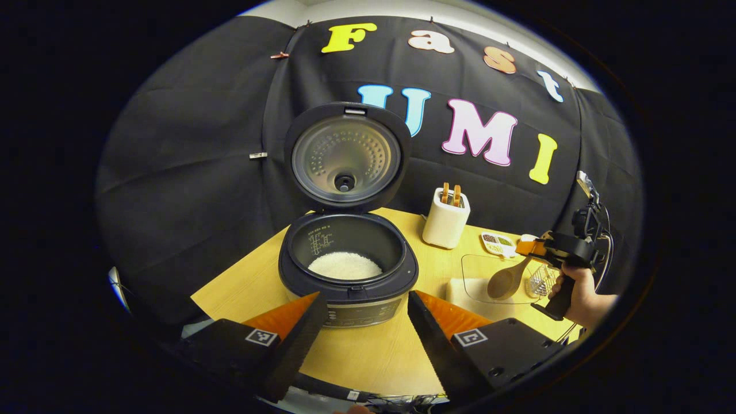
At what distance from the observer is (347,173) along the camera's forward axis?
1.192ft

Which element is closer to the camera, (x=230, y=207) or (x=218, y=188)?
(x=218, y=188)

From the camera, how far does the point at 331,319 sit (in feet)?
0.773

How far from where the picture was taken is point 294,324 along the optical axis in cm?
8.4

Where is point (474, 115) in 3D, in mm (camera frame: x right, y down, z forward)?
(477, -489, 633)

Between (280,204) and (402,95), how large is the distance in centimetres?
90.8

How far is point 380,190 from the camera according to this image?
1.289 feet

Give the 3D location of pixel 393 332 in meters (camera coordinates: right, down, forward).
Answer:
(0.046, 0.269, 0.283)

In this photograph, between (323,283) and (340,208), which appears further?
(340,208)

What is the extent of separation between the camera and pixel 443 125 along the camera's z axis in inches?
27.22

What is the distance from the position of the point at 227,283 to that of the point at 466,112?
1101mm

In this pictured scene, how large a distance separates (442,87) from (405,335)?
1014 millimetres

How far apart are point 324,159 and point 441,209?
1.257 feet

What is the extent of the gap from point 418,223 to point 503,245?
0.386m

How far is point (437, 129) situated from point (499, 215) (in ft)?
1.869

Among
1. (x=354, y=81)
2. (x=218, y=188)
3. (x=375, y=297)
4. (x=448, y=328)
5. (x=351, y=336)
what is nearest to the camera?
(x=448, y=328)

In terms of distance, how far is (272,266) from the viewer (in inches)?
16.46

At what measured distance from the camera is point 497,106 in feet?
1.886

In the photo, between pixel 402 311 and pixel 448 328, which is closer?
pixel 448 328

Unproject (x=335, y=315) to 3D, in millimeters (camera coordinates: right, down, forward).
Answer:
(-51, 177, 227)

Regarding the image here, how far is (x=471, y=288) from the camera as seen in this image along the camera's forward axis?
0.341 metres

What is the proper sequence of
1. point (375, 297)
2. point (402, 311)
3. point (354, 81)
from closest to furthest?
point (375, 297), point (402, 311), point (354, 81)

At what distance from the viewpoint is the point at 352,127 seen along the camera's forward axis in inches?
11.02
